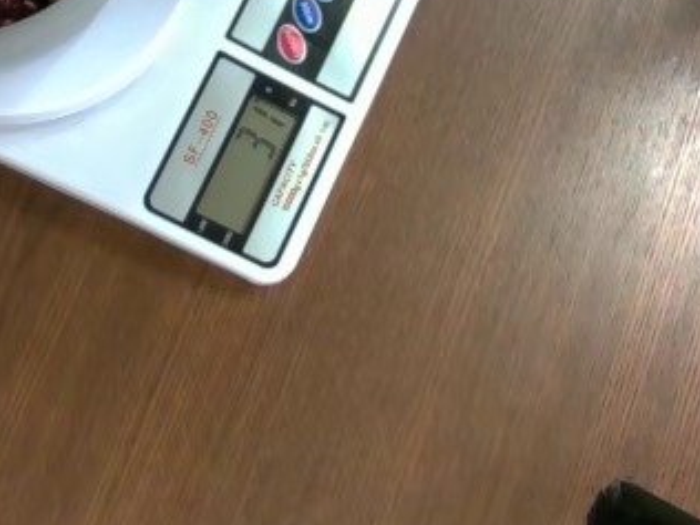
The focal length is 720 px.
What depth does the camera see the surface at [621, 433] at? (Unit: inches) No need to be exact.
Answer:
The range from the camera to the surface at [621, 433] is 12 inches.
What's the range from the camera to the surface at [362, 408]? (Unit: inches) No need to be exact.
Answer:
The distance from the camera to the surface at [362, 408] is 11 inches.
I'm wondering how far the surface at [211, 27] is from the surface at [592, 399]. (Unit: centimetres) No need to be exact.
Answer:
Straight-line distance, the surface at [592, 399] to the surface at [211, 27]: 21 centimetres.
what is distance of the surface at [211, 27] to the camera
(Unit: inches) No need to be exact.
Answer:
The surface at [211, 27] has a depth from the camera of 11 inches.
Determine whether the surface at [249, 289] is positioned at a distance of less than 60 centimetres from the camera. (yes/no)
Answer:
yes
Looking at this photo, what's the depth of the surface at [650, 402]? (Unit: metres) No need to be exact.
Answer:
In camera coordinates, the surface at [650, 402] has a depth of 0.30 metres.
